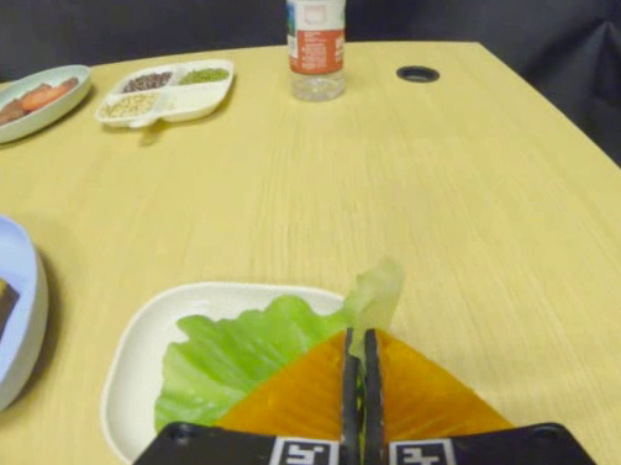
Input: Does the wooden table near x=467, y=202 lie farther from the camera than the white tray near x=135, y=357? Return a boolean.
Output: True
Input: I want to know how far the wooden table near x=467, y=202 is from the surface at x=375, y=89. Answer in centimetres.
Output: 22.9 cm.
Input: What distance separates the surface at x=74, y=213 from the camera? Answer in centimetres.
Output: 30.1 cm.
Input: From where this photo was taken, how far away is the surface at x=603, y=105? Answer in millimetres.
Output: 639 mm.
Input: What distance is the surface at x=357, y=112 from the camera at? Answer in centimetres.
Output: 39.5 cm.
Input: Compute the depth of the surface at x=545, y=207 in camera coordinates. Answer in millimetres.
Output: 271 mm.
